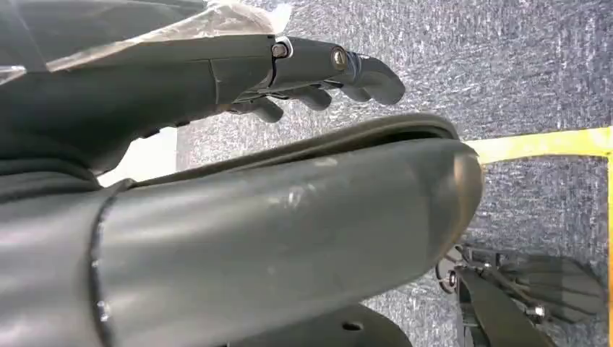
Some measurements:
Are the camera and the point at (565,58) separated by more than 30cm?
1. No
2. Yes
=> 2
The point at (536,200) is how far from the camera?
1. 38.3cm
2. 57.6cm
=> 2
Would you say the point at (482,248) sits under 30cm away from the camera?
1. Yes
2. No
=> 2
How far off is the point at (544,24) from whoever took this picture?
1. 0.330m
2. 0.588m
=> 2
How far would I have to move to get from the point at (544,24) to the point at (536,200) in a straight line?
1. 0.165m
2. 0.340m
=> 2
